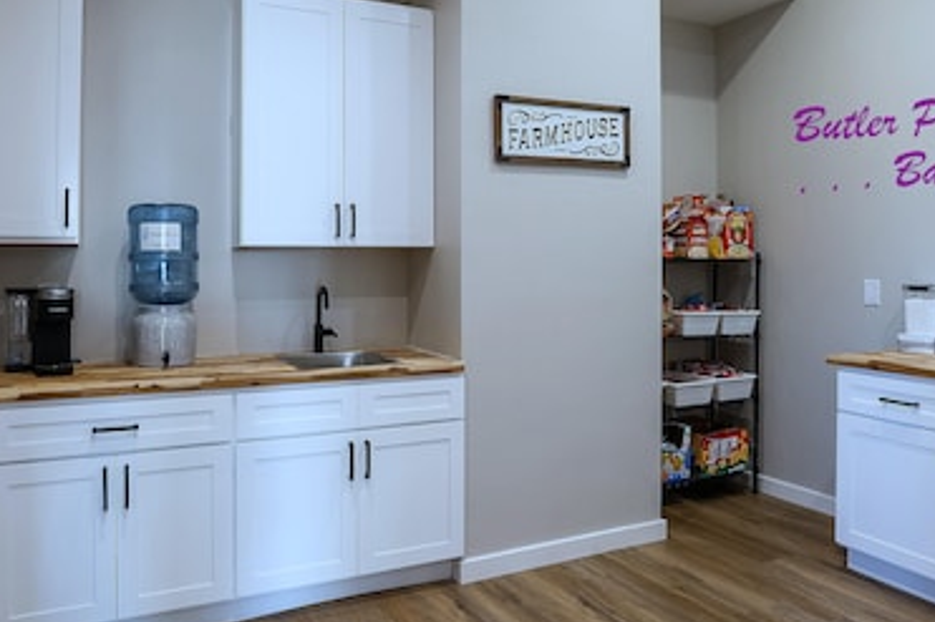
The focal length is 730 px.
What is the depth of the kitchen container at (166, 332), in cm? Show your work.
Edges: (130, 335), (196, 335)
True size ≈ 25.3 cm
Apparent size = 196 - 130 = 66 px
Distance from the camera = focal length × true size / apparent size = 730 × 25.3 / 66 = 279.8 cm
